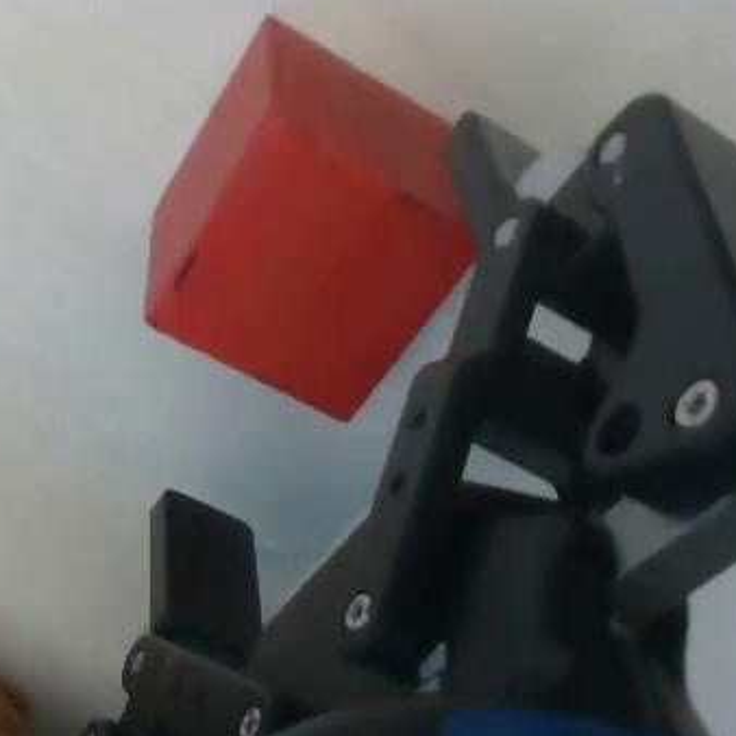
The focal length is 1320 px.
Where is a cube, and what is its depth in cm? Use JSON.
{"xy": [295, 240], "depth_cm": 24.8}
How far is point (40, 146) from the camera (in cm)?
29.0
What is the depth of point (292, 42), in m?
0.266
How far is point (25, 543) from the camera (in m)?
0.361
